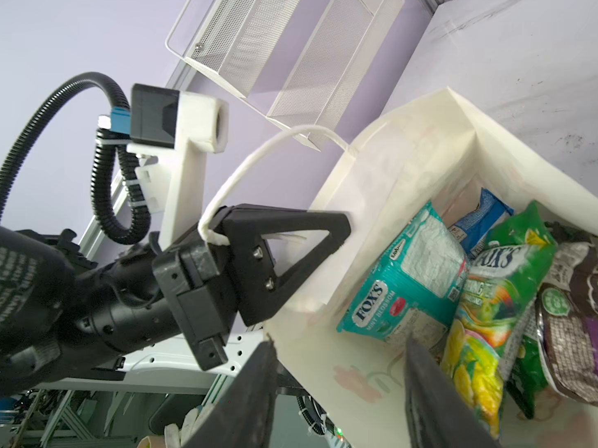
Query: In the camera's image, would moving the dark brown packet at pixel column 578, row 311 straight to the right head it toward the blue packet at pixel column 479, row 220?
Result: no
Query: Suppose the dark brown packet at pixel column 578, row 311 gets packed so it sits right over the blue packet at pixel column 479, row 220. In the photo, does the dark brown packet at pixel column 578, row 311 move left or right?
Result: left
